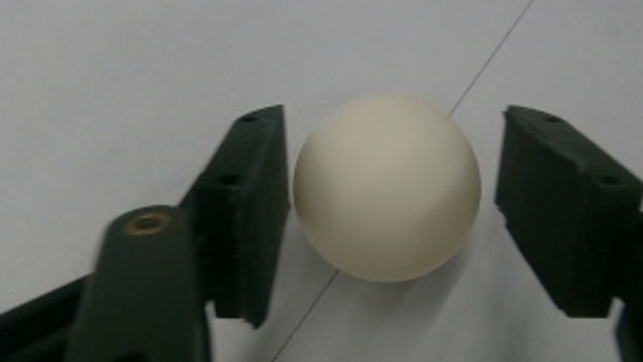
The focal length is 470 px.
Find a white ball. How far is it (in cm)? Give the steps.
Location: (389, 169)
Endpoints: (295, 188), (478, 188)
Apparent span = 478 − 295 = 183 px
Real span ≈ 3.5 cm
Distance from the camera = focal length × real span / apparent span = 470 × 3.5 / 183 = 9.0 cm
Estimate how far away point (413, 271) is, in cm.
9.2
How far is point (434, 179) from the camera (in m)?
0.087
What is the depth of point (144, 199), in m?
0.118
